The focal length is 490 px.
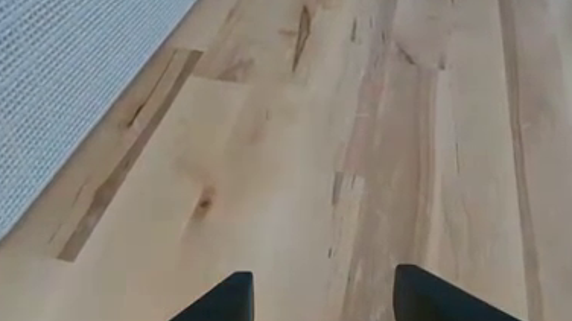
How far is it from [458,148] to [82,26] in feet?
0.79

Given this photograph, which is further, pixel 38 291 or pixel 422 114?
pixel 422 114

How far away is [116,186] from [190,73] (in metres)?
0.12

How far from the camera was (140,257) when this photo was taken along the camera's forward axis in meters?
0.25

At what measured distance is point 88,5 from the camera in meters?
0.27

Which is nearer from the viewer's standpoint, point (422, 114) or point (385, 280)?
point (385, 280)

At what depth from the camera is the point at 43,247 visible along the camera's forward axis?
0.816ft

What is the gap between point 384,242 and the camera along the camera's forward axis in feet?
0.88

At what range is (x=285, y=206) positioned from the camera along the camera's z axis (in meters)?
0.28

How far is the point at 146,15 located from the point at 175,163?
0.12m

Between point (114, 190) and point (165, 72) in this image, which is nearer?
point (114, 190)

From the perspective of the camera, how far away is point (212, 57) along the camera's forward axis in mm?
385

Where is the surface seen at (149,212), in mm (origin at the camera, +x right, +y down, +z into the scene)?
(-76, 29, 271)

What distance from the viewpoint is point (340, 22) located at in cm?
43.8

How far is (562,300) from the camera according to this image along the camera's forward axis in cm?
24.7

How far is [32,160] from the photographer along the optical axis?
0.26m

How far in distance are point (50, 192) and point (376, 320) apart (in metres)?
0.19

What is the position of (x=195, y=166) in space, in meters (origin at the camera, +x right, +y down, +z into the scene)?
(-0.055, 0.004, 0.299)

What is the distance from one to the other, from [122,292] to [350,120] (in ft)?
0.61

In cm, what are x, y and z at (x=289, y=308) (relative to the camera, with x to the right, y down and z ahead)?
(0.2, 7.2, 23.4)

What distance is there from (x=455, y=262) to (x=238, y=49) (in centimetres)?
23.4
